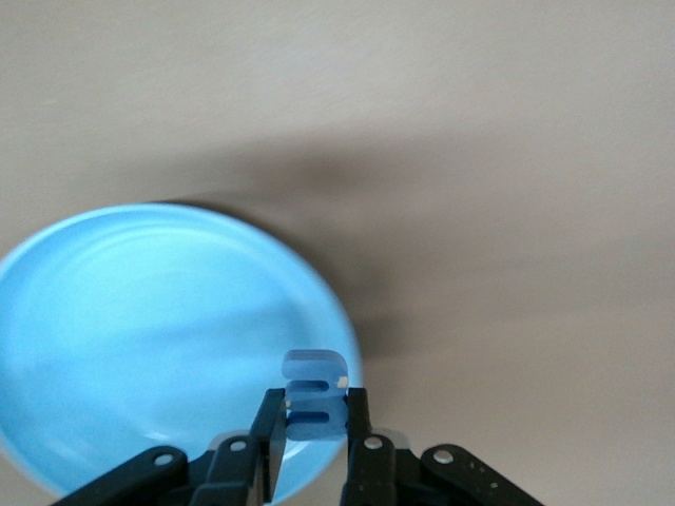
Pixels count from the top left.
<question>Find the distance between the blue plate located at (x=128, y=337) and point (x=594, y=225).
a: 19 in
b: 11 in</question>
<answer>b: 11 in</answer>
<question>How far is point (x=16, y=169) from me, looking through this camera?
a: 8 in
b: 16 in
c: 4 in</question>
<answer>a: 8 in</answer>
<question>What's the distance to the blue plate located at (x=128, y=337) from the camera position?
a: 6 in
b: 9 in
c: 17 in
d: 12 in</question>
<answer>b: 9 in</answer>
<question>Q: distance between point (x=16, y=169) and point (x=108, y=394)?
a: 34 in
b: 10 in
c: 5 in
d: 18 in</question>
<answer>c: 5 in</answer>
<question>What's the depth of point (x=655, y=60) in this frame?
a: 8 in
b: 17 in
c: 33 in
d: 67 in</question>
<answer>a: 8 in</answer>
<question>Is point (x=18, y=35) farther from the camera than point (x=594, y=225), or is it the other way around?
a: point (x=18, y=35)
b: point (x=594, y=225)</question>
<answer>b: point (x=594, y=225)</answer>
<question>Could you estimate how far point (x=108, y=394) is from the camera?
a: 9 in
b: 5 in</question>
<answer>a: 9 in</answer>
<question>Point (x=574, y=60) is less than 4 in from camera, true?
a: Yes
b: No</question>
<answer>b: No</answer>
